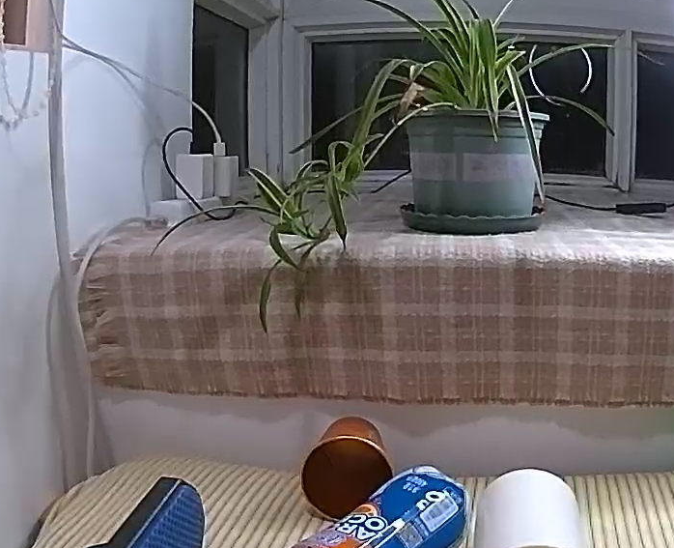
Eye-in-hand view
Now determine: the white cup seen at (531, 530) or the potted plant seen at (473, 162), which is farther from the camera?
potted plant
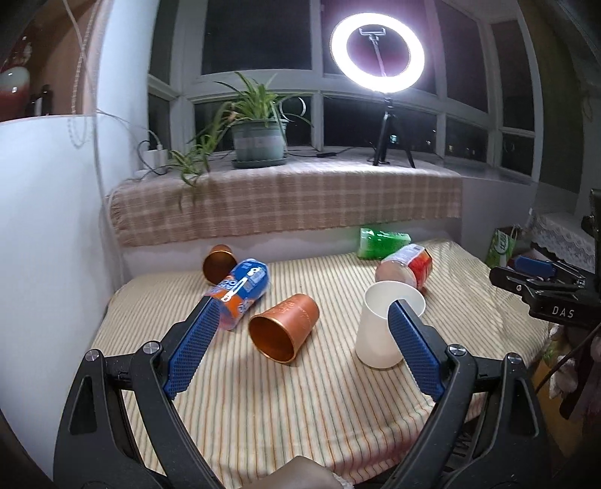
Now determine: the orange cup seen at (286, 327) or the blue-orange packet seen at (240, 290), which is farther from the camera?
blue-orange packet
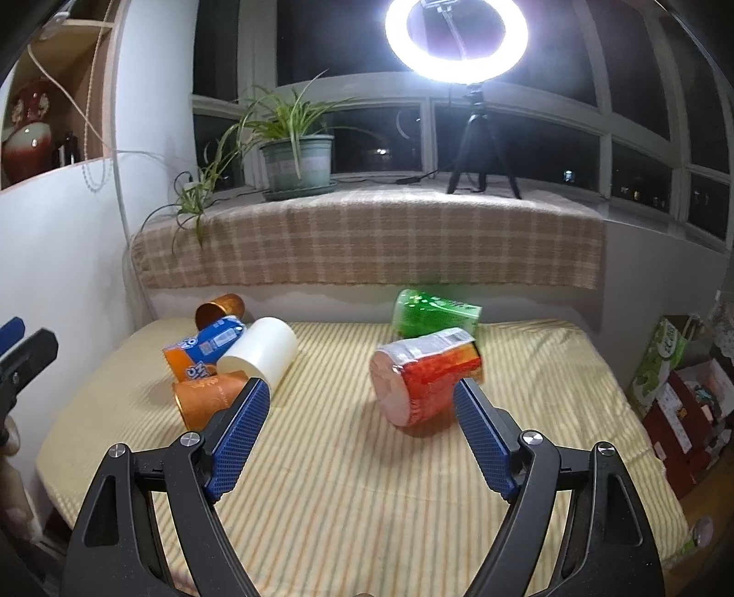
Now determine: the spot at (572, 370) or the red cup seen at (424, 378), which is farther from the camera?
spot at (572, 370)
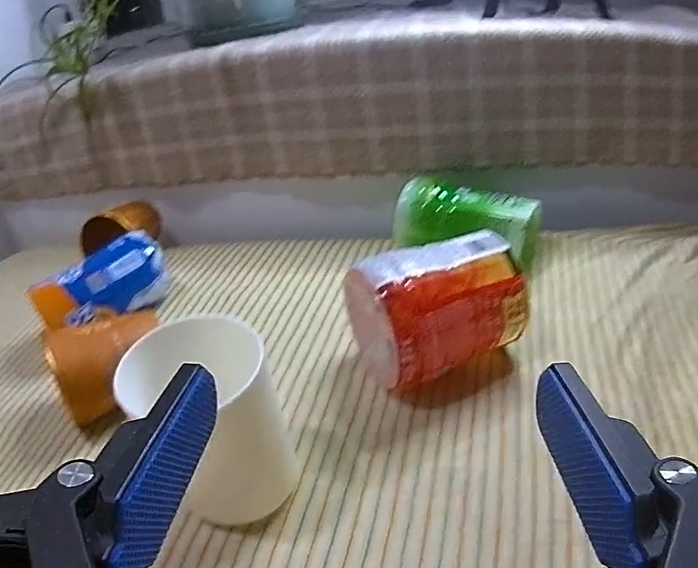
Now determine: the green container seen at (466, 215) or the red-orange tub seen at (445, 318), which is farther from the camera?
green container
